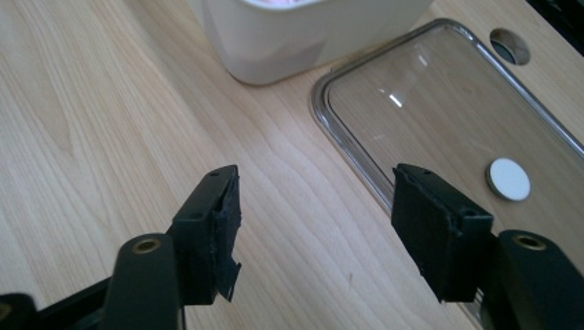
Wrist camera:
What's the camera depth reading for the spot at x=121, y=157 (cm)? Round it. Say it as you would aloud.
Eighteen centimetres

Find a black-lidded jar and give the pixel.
Not in this picture

